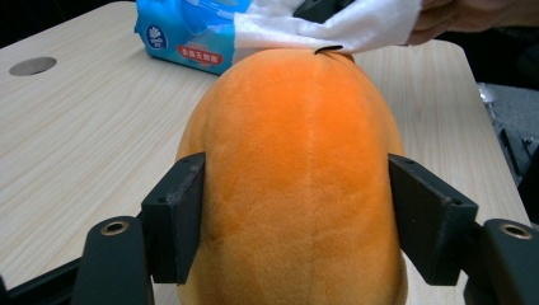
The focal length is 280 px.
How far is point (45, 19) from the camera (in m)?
1.976
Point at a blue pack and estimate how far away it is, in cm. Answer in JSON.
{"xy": [184, 28], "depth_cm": 29.5}
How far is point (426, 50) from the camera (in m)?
0.378
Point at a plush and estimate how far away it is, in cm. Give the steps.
Location: (290, 126)
Edges: (205, 178), (388, 176)
Size in the image = sqrt((388 - 205)^2 + (178 - 176)^2) = 183 px
Actual size ≈ 5.6 cm
Distance from the camera = focal length * actual size / size in the image = 280 * 5.6 / 183 = 8.6 cm
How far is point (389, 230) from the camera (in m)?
0.077
